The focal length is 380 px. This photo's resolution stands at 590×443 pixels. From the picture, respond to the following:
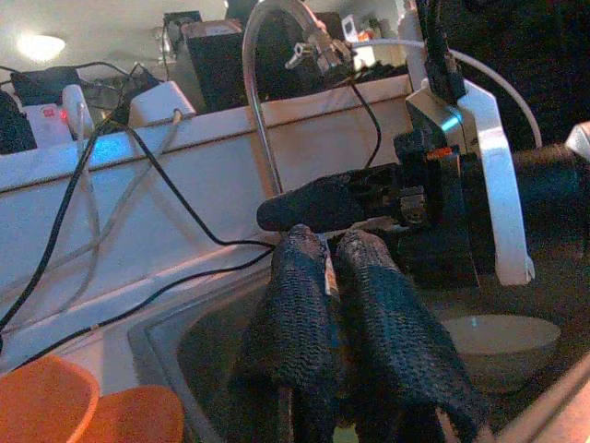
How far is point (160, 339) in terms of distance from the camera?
0.415 metres

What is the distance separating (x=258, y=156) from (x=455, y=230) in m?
0.474

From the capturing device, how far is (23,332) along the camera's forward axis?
44.7 centimetres

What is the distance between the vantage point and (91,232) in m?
0.470

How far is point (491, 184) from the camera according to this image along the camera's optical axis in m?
0.126

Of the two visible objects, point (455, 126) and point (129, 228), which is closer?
point (455, 126)

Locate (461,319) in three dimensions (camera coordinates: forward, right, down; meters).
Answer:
(0.545, 0.240, 0.140)

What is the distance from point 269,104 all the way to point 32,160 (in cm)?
31.9

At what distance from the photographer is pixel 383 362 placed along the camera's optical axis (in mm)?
58

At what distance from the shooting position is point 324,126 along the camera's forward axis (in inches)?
25.41

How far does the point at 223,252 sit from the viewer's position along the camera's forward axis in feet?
1.861

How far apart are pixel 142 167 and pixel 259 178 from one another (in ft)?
0.564

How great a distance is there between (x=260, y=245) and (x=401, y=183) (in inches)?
17.81

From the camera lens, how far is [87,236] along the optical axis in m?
0.467

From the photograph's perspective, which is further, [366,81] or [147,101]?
[366,81]

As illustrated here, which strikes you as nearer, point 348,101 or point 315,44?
point 315,44

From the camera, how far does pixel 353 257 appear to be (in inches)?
3.20

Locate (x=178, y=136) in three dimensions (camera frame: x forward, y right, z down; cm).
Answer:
(51.2, -16.4, -12.1)

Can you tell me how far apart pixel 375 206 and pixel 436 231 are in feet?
0.090

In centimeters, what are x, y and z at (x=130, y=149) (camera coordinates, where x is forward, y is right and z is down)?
(48.2, -21.7, -9.6)

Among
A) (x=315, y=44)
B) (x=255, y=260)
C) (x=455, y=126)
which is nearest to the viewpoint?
(x=455, y=126)

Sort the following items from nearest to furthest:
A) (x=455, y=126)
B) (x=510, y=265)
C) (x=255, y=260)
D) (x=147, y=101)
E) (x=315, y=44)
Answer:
(x=510, y=265) < (x=455, y=126) < (x=315, y=44) < (x=147, y=101) < (x=255, y=260)

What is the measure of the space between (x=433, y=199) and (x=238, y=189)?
452mm
